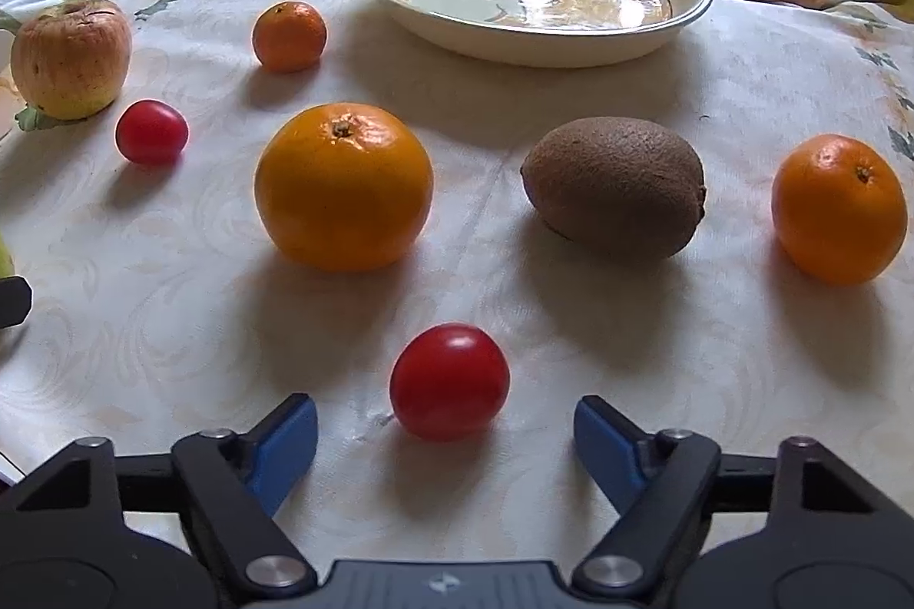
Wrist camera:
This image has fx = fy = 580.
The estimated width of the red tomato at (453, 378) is 1.2 in.
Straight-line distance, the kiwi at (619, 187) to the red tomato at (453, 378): 3.1 in.
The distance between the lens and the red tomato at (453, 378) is 5.6 in.
